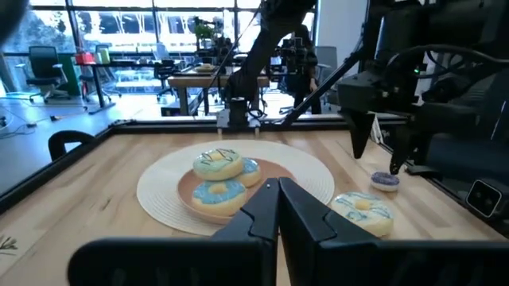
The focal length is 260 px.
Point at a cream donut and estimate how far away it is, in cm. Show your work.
Position in the image: (218, 165)
Edges: (193, 164), (242, 164)
Apparent size = 242 − 193 = 49 px
Physical size ≈ 7.9 cm
Depth = focal length × physical size / apparent size = 260 × 7.9 / 49 = 41.9 cm
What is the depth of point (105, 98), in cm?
432.7
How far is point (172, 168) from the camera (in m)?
0.531
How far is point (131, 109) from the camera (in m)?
3.910
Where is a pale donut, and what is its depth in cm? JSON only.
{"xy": [359, 206], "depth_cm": 36.6}
